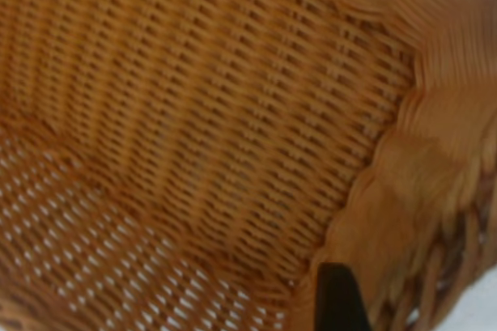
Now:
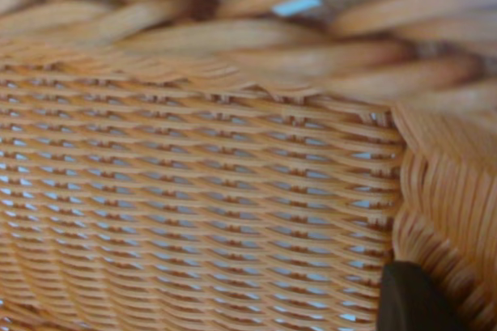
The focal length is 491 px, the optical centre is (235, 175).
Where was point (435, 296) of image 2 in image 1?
on the gripper
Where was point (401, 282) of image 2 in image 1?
on the gripper
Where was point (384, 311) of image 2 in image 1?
on the gripper
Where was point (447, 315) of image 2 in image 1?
on the gripper
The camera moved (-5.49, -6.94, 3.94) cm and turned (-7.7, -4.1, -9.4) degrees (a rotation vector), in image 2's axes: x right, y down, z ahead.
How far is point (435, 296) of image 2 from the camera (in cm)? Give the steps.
In image 1: it moves with the camera, so can't triangulate
Estimated depth ≈ 10.6 cm
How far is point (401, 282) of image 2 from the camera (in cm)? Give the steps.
In image 1: it moves with the camera, so can't triangulate
Estimated depth ≈ 11.2 cm
